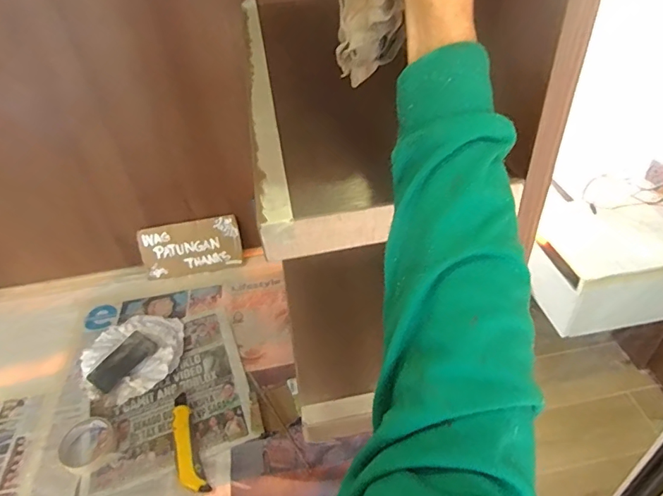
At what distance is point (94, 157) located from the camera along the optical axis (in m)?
0.959

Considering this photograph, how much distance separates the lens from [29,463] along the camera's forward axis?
2.451ft

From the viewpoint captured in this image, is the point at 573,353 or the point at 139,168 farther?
the point at 573,353

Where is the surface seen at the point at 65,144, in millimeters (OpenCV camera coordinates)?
(-533, -207, 929)

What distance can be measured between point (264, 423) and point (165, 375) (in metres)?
0.213

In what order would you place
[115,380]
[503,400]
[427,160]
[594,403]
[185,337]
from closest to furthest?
1. [503,400]
2. [427,160]
3. [115,380]
4. [185,337]
5. [594,403]

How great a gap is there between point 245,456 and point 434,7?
2.290 feet

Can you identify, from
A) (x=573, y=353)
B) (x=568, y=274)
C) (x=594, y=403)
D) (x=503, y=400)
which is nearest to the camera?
(x=503, y=400)

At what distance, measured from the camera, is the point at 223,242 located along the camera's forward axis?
3.428ft

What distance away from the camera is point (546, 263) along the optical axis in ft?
4.503

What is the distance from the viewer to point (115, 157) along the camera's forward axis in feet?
3.129

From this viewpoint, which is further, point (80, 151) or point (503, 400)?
point (80, 151)

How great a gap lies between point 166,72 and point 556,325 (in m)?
1.255

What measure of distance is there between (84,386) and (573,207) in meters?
1.485

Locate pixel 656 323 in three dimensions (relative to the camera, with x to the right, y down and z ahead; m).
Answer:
(1.053, 0.243, 1.504)

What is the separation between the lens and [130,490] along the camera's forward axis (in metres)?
0.703

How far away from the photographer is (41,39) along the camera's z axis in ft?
2.486

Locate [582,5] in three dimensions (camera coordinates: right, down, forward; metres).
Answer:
(0.144, -0.140, 0.267)

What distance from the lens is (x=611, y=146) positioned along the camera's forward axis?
4.815 feet

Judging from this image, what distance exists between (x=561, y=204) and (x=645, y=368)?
0.635 m

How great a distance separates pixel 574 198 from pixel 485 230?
4.940ft

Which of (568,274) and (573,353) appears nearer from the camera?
(568,274)

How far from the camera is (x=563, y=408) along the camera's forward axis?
154.2cm
